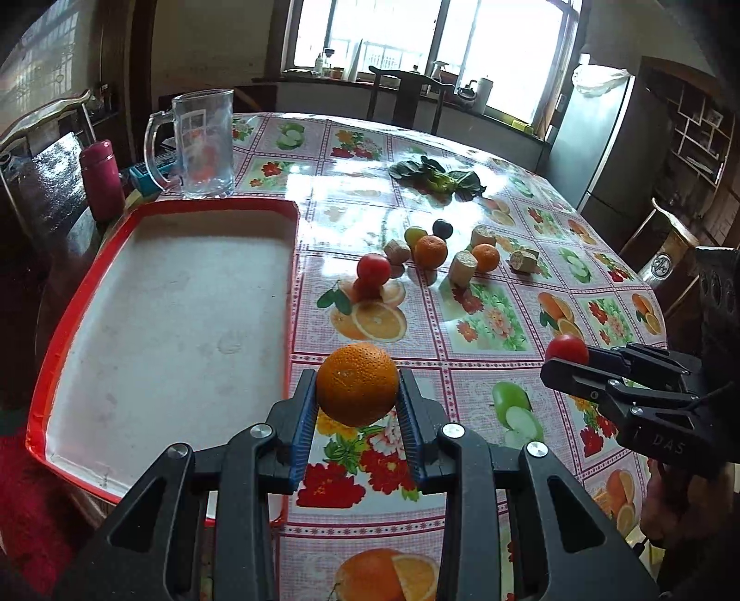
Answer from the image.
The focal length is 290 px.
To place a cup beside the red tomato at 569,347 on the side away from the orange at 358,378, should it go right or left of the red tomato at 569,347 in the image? Right
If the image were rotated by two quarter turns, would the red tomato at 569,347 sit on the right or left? Left
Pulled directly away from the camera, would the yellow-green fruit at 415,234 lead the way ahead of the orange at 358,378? Yes
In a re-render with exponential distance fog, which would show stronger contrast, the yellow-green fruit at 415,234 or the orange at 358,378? The orange
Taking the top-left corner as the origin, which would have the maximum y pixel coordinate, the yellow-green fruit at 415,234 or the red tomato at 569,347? The red tomato
